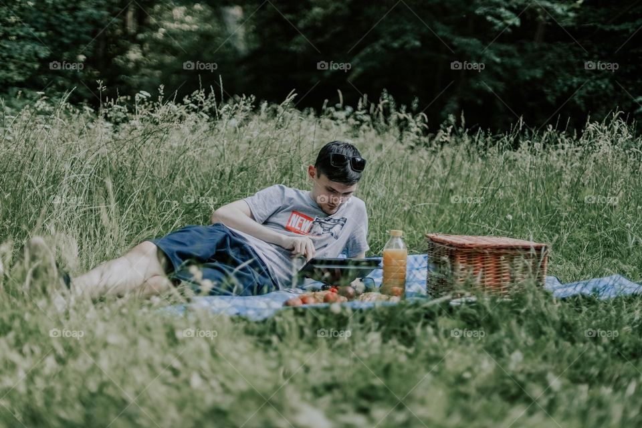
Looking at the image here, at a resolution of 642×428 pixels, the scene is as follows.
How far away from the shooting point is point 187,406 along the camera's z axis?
1562mm

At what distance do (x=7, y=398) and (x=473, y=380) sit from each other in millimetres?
1369

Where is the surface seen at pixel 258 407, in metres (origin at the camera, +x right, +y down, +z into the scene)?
(-0.16, 0.48, 1.51)

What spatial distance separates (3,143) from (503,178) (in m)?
3.44

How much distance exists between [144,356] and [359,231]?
1719 mm

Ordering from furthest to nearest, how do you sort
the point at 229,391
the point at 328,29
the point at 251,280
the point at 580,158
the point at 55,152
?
the point at 328,29
the point at 580,158
the point at 55,152
the point at 251,280
the point at 229,391

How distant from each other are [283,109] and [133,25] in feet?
24.8

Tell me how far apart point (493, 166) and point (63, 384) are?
12.0 feet

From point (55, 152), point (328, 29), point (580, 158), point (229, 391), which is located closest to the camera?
point (229, 391)

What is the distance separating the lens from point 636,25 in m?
8.66

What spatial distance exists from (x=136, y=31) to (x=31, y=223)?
854 centimetres

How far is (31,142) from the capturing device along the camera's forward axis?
12.3 feet

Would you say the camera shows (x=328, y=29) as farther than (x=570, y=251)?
Yes

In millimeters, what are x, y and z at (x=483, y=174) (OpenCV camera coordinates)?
(1255, -308, 4695)

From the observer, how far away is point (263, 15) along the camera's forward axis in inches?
424

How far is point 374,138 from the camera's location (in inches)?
222

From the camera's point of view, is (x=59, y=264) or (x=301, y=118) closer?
(x=59, y=264)

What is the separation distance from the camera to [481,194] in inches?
177

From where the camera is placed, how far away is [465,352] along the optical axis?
207 cm

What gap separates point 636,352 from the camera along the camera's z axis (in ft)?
7.50

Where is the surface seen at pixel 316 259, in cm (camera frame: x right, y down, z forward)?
(-2, 21, 280)

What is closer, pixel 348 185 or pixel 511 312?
pixel 511 312

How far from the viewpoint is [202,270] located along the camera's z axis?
2859mm
